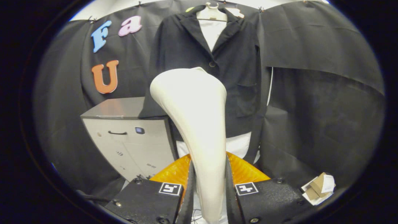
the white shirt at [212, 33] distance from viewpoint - 37cm
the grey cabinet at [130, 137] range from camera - 47cm
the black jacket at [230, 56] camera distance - 39cm
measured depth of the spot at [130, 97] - 77cm
